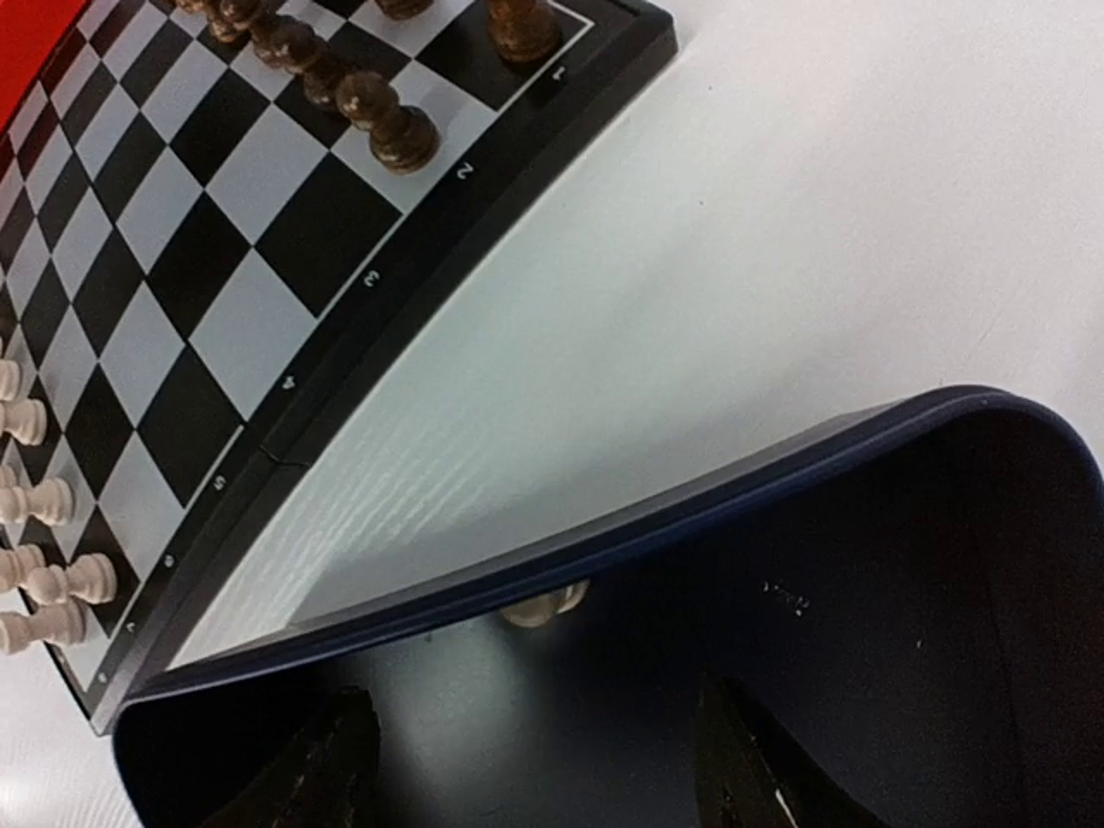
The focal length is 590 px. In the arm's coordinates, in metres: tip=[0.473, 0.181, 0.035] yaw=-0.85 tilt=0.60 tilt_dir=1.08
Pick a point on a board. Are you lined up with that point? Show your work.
Board: pixel (219, 271)
Going straight down, the gripper lands at: (569, 663)
Error right in the image ≈ -0.089 m
Error up in the image ≈ 0.096 m
Image right, in the arm's axes = (cos(yaw), sin(yaw)) = (cos(-0.85), sin(-0.85)) = (0.660, -0.751)
Image up, in the arm's axes = (-sin(yaw), cos(yaw)) = (0.751, 0.660)
Move = error right × image right + error up × image up = -0.089 × (0.660, -0.751) + 0.096 × (0.751, 0.660) = (0.013, 0.130) m
Target = tip + move = (0.473, 0.181) + (0.013, 0.130) = (0.486, 0.311) m
Length of the move = √(0.013² + 0.130²) = 0.131 m
Lined up (within 0.02 m)? 0.131 ≥ 0.02, so no
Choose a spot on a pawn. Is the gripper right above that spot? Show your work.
Pawn: pixel (56, 625)
Going straight down, the gripper lands at: (569, 663)
Error right in the image ≈ -0.165 m
Error up in the image ≈ -0.009 m (measured parallel to the ground, though from here the point appears above the landing spot)
Image right, in the arm's axes = (cos(yaw), sin(yaw)) = (cos(-0.85), sin(-0.85)) = (0.660, -0.751)
Image up, in the arm's axes = (-sin(yaw), cos(yaw)) = (0.751, 0.660)
Move = error right × image right + error up × image up = -0.165 × (0.660, -0.751) + (-0.009) × (0.751, 0.660) = (-0.116, 0.118) m
Target = tip + move = (0.473, 0.181) + (-0.116, 0.118) = (0.357, 0.299) m
Length of the move = √((-0.116)² + 0.118²) = 0.165 m
Lined up (within 0.02 m)? 0.165 ≥ 0.02, so no
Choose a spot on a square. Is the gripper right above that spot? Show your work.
Square: pixel (254, 326)
Going straight down, the gripper lands at: (569, 663)
Error right in the image ≈ -0.075 m
Error up in the image ≈ 0.079 m
Image right, in the arm's axes = (cos(yaw), sin(yaw)) = (cos(-0.85), sin(-0.85)) = (0.660, -0.751)
Image up, in the arm's axes = (-sin(yaw), cos(yaw)) = (0.751, 0.660)
Move = error right × image right + error up × image up = -0.075 × (0.660, -0.751) + 0.079 × (0.751, 0.660) = (0.010, 0.108) m
Target = tip + move = (0.473, 0.181) + (0.010, 0.108) = (0.483, 0.289) m
Length of the move = √(0.010² + 0.108²) = 0.108 m
Lined up (within 0.02 m)? 0.108 ≥ 0.02, so no
